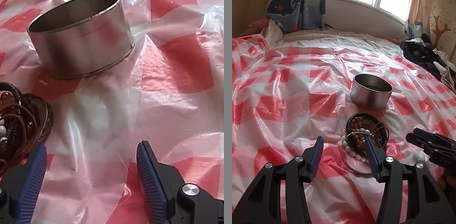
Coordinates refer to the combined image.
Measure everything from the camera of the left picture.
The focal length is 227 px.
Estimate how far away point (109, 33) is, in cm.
18.7
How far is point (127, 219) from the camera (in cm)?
10.4
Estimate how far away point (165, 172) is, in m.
0.09
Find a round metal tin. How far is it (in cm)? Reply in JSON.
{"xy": [87, 41], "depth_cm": 18.2}
